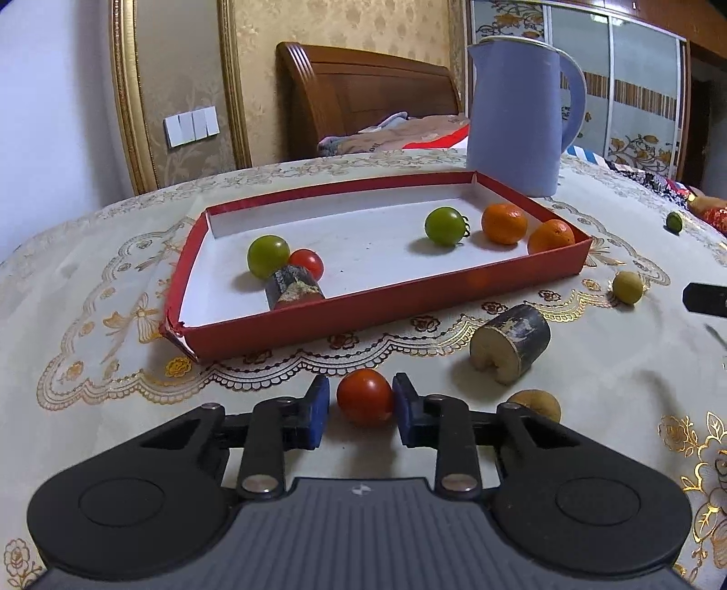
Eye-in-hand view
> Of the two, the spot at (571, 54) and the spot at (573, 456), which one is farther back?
the spot at (571, 54)
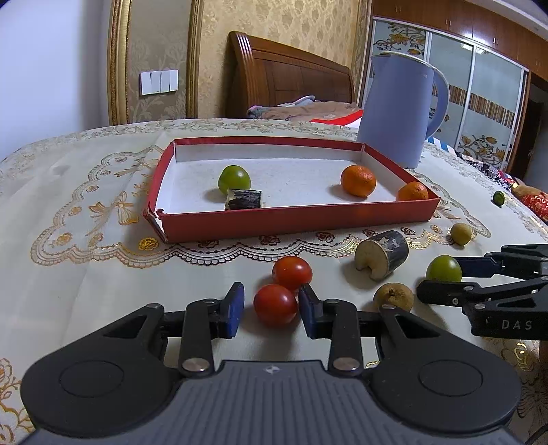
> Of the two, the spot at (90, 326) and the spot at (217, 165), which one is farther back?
the spot at (217, 165)
